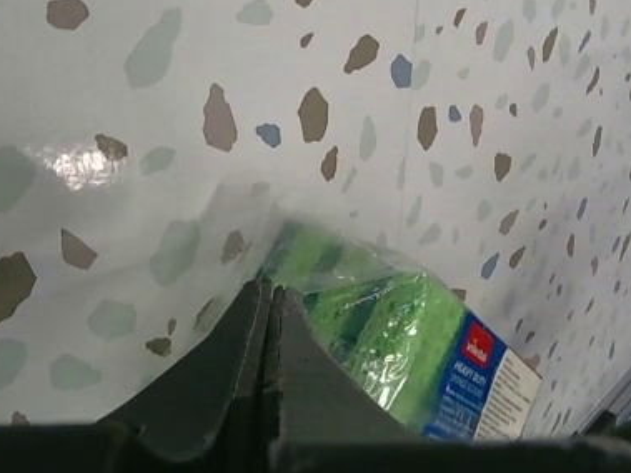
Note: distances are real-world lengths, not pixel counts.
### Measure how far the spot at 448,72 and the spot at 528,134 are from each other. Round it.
4 inches

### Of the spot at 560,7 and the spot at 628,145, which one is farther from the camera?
the spot at 628,145

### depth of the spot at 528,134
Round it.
14 inches

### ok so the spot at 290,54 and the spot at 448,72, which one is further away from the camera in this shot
the spot at 448,72

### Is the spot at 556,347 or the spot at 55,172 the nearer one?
the spot at 55,172

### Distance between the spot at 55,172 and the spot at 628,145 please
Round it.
17 inches

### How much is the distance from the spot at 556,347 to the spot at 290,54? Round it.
14 inches

